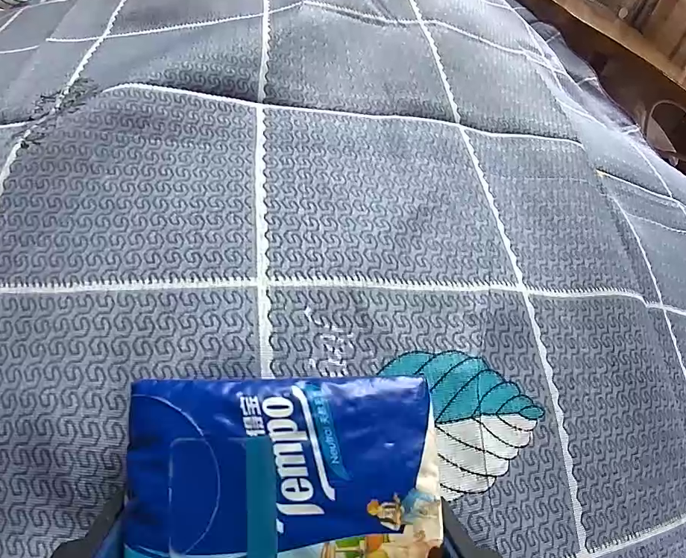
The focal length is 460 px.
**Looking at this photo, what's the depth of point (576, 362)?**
Looks like 0.167 meters.

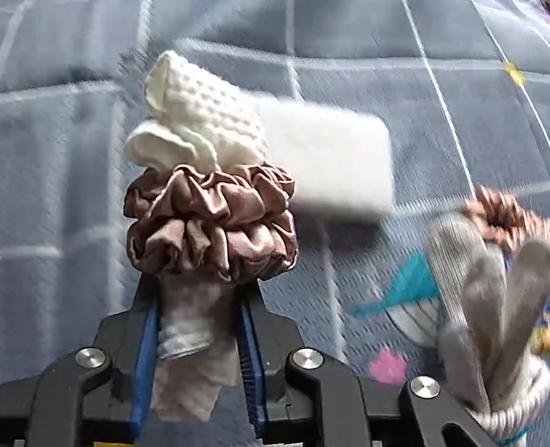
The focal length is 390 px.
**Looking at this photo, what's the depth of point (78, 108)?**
Looks like 0.200 meters.

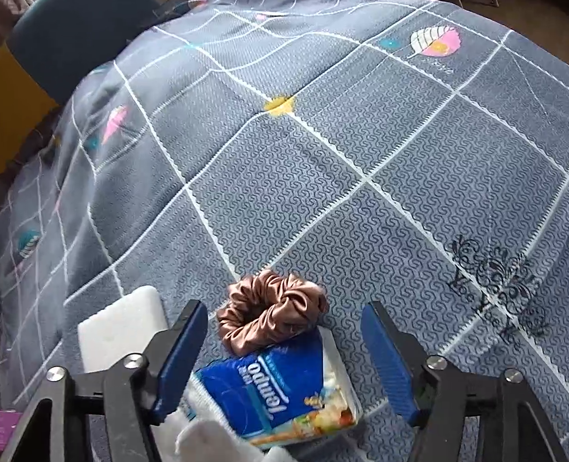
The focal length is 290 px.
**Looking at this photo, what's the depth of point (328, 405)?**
Looks like 0.110 meters.

